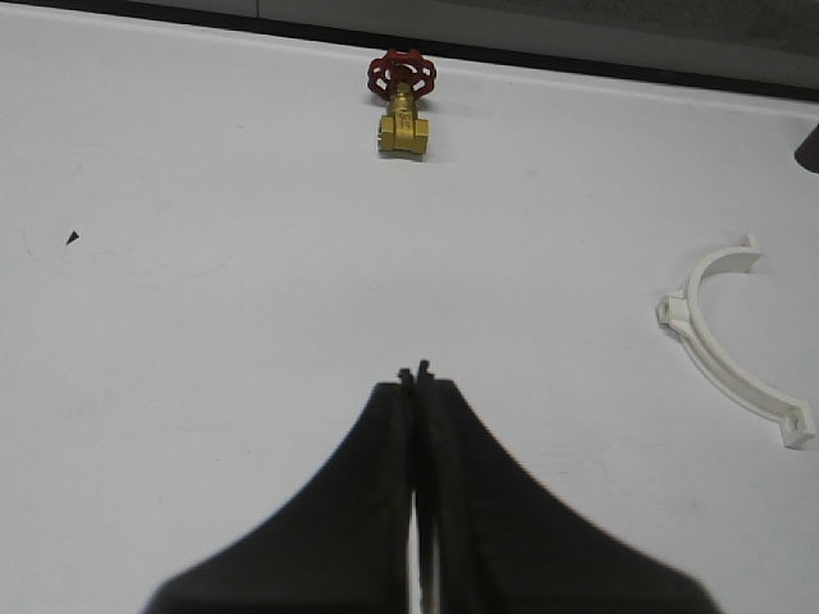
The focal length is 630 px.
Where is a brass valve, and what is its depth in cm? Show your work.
Pixel: (393, 73)
Endpoints: (394, 150), (404, 54)
Span in the image = √((404 - 394)² + (150 - 54)²) = 97 px
True span ≈ 7.2 cm
Depth = focal length · true span / span in the image = 630 · 7.2 / 97 = 46.8 cm
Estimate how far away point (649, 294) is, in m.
0.419
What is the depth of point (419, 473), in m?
0.108
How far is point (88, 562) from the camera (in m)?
0.272
